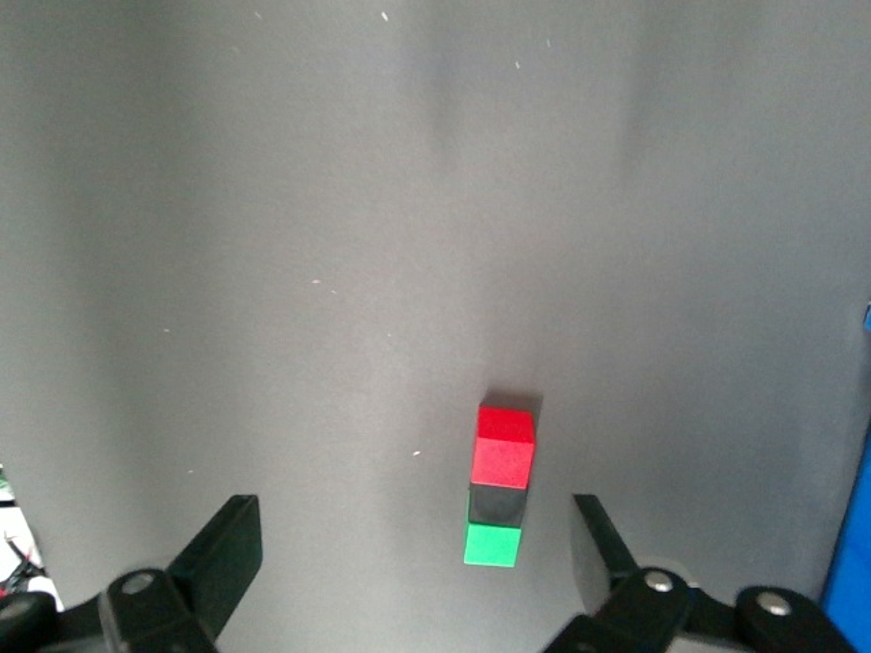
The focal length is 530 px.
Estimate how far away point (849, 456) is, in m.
0.336
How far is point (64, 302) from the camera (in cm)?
33.2
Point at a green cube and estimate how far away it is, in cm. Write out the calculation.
Location: (491, 544)
Opposite edges: (466, 542), (517, 549)
Size in the image = sqrt((517 - 466)**2 + (549 - 542)**2) = 51 px
Real size ~ 3.4 cm
Depth = focal length * real size / size in the image = 530 * 3.4 / 51 = 35.3 cm
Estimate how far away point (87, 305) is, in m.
0.331
